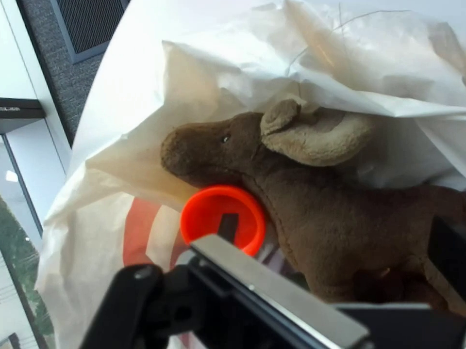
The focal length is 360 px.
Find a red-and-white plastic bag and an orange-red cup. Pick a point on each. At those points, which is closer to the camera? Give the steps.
Red-and-white plastic bag: pixel (247, 63), depth ≈ 17.8 cm
Orange-red cup: pixel (203, 213), depth ≈ 21.0 cm
Comparison: 17.8 < 21.0
Closer: red-and-white plastic bag
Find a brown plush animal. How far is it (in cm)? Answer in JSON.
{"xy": [344, 208], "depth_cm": 19.2}
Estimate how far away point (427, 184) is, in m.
0.202
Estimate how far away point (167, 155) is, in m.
0.196
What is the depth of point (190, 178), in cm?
20.2
